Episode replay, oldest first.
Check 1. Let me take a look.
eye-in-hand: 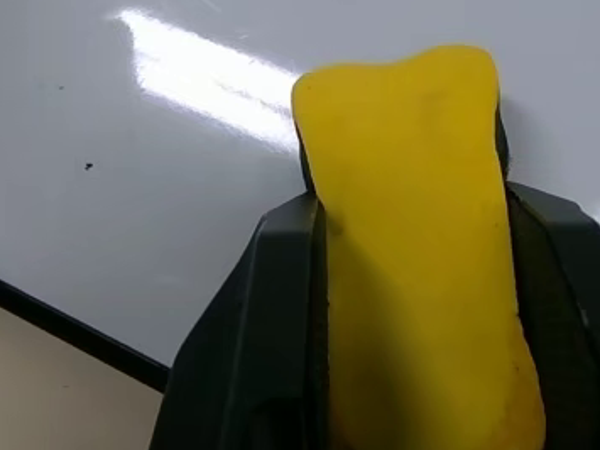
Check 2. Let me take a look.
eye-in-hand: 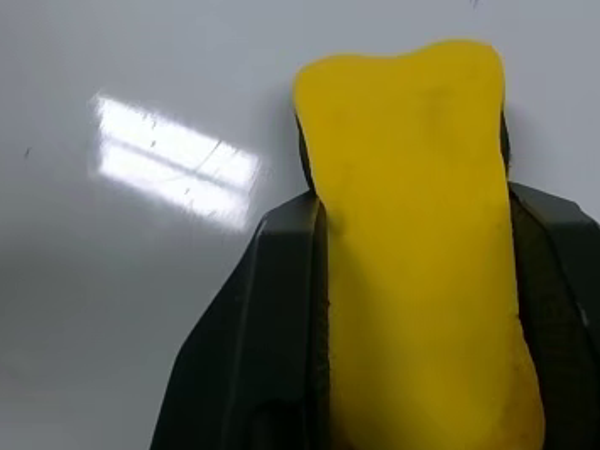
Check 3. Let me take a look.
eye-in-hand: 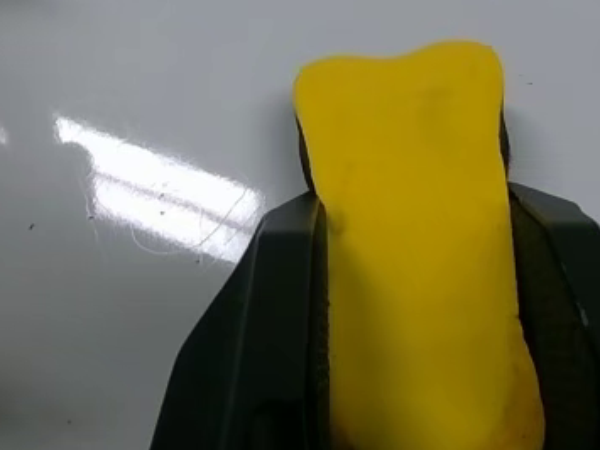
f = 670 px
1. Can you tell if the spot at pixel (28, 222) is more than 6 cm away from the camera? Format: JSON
{"estimate": true}
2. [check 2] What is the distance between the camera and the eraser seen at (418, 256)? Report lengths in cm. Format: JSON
{"estimate_cm": 9.2}
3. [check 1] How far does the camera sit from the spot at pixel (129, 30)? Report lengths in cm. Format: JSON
{"estimate_cm": 14.2}
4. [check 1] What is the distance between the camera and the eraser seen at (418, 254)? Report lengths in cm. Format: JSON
{"estimate_cm": 9.0}
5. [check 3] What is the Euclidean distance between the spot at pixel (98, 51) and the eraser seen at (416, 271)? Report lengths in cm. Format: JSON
{"estimate_cm": 8.5}
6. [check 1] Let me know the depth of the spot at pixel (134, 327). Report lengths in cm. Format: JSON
{"estimate_cm": 13.1}
